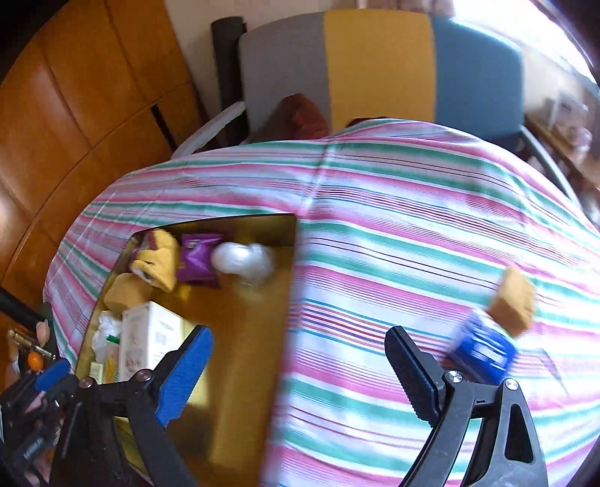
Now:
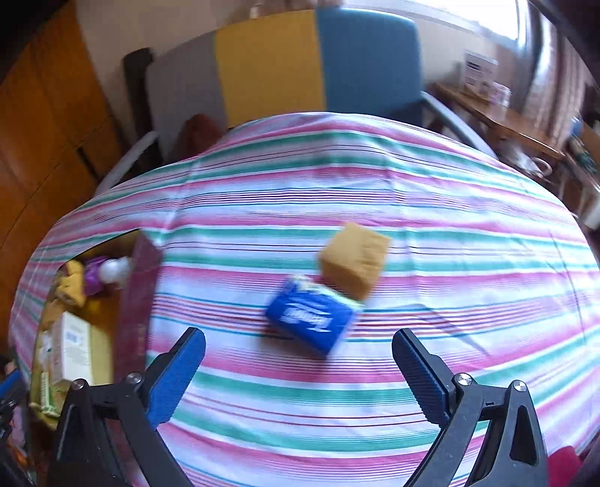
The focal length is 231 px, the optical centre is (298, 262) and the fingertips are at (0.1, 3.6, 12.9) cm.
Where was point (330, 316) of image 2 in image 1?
[506, 356]
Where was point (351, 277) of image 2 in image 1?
[516, 320]
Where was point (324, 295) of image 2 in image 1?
[501, 334]
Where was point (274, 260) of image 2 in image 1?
[451, 288]
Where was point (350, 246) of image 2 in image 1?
[518, 291]
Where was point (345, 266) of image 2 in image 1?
[516, 310]
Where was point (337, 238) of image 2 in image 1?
[509, 281]
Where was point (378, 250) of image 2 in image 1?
[532, 298]
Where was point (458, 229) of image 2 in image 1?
[565, 284]
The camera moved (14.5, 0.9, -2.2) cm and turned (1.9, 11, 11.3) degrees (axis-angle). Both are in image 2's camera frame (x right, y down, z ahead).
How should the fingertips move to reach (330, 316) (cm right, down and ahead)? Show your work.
Same point in image 1: (506, 356)
Lens distortion: too large to triangulate
Depth by eye ≈ 18.5 cm
Right of the camera ≈ 2.7 cm
Down from the camera ≈ 4.5 cm
Offset = (right, down, depth) − fingertips = (2.7, 4.5, 18.5) − (0.1, 3.6, 12.9) = (2.6, 0.9, 5.6) cm
Between the fingers? no
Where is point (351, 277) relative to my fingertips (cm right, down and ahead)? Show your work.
Same point in image 1: (516, 320)
Lens distortion: too large to triangulate
Depth by eye ≈ 20.8 cm
Right of the camera = (x − centre x) × depth ÷ focal length = (351 − 298) × 20.8 ÷ 231 = 4.8 cm
Down from the camera = (y − centre y) × depth ÷ focal length = (277 − 262) × 20.8 ÷ 231 = 1.4 cm
Offset = (right, down, depth) − fingertips = (4.8, 1.4, 20.8) − (0.1, 3.6, 12.9) = (4.7, -2.2, 7.9) cm
Between the fingers? no
